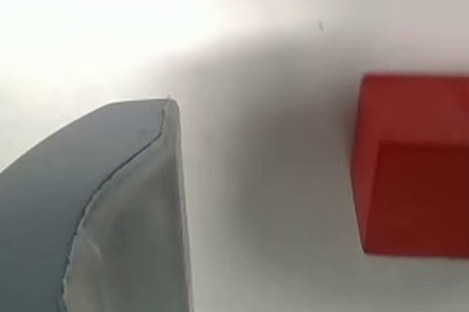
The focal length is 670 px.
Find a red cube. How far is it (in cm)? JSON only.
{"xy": [442, 145], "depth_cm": 17.2}
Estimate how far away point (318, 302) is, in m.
0.263
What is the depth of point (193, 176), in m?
0.236
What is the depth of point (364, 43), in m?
0.200
